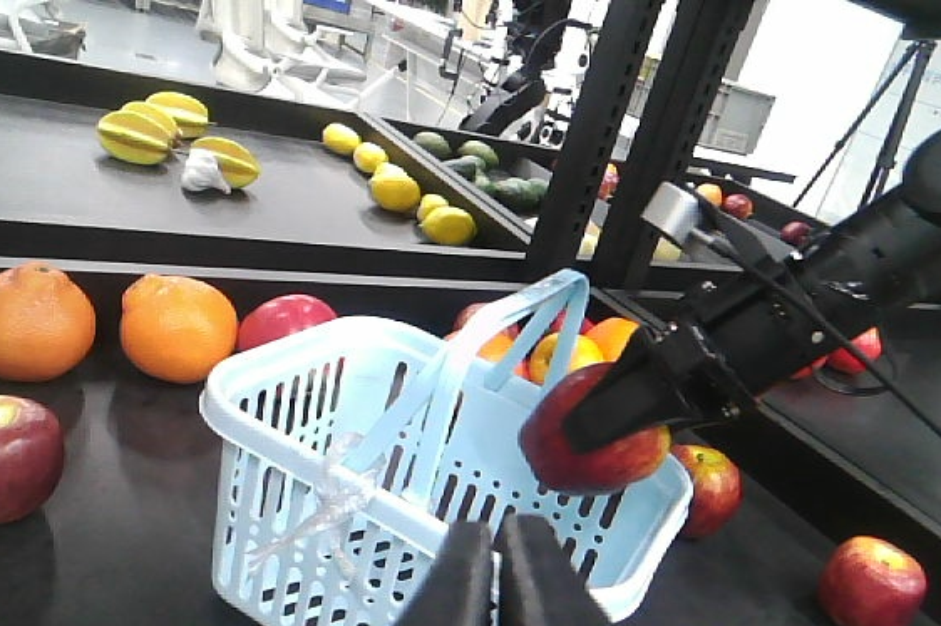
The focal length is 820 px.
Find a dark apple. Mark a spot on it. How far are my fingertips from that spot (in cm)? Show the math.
Where the fingertips would meet: pixel (501, 576), depth ≈ 12.0 cm
Dark apple: pixel (20, 427), depth ≈ 51.0 cm
Ahead = object depth − fingertip depth = 51.0 − 12.0 = 39.0 cm
Right of the fingertips ≈ -29.4 cm
Down from the fingertips ≈ 0.4 cm
Straight-line distance = √(ahead² + right² + down²) = √(39.0² + (-29.4)² + 0.4²) = 48.8 cm
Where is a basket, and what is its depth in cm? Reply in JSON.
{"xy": [434, 414], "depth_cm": 38.4}
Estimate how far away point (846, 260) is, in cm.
39.6
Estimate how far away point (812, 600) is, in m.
0.71
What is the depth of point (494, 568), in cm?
10.0
